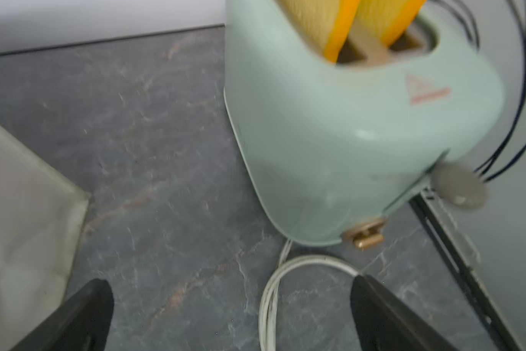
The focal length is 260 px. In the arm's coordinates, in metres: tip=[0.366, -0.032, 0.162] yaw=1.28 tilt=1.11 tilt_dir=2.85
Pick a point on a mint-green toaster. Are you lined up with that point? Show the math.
Mint-green toaster: pixel (348, 134)
Where the gripper would land if lowered vertically: (232, 323)
Error right in the image ~ 0.059 m
Error up in the image ~ 0.068 m
Image right, in the arm's axes = (cos(yaw), sin(yaw)) = (cos(1.28), sin(1.28)) = (0.287, 0.958)
Image up, in the arm's axes = (-sin(yaw), cos(yaw)) = (-0.958, 0.287)
Move = error right * image right + error up * image up = 0.059 * (0.287, 0.958) + 0.068 * (-0.958, 0.287) = (-0.048, 0.076) m
Target = tip + move = (0.366, -0.032) + (-0.048, 0.076) = (0.318, 0.044) m
Distance to move = sqrt((-0.048)**2 + 0.076**2) = 0.090 m
Lined up (within 0.02 m)? 0.090 >= 0.02, so no
